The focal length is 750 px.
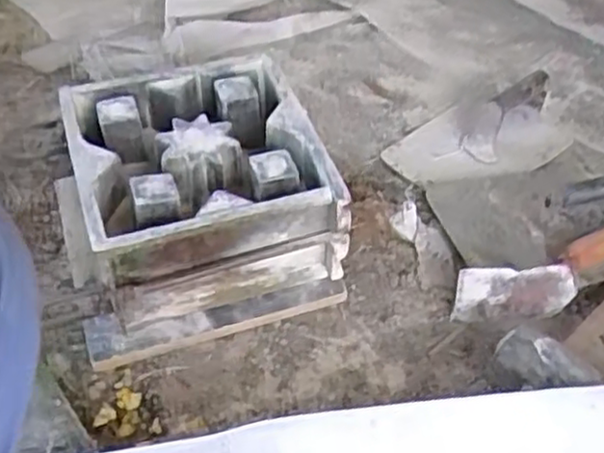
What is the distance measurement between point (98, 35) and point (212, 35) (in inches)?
6.11

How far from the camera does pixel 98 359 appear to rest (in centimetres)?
69.0

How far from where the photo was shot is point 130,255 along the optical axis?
65.2 cm

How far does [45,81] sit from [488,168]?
58.3 cm

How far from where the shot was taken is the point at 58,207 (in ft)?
2.762

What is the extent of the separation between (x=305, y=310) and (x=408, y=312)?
0.105 m

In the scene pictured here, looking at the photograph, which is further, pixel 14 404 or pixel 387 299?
pixel 387 299

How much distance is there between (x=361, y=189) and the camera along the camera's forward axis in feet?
2.770

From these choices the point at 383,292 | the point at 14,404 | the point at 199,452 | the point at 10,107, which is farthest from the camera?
the point at 10,107

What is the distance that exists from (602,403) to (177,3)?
753 mm

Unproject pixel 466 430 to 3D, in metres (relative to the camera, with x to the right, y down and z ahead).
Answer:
(0.138, 0.170, 0.625)

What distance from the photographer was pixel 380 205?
2.703 ft

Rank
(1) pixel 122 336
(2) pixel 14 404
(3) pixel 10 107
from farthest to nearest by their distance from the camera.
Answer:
(3) pixel 10 107 > (1) pixel 122 336 > (2) pixel 14 404

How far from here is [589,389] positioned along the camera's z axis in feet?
2.058

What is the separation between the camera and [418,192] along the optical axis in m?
0.836

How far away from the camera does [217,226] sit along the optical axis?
0.660 m

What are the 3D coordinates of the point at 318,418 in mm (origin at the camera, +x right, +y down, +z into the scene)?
(14, 159, 623)

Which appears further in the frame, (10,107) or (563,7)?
(563,7)

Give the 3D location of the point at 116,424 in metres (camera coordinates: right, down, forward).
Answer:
(-0.165, 0.175, 0.669)

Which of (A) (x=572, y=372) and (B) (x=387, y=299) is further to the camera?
(B) (x=387, y=299)

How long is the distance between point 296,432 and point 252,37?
645 mm

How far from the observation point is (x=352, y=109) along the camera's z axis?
0.988 meters

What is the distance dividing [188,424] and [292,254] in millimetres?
183
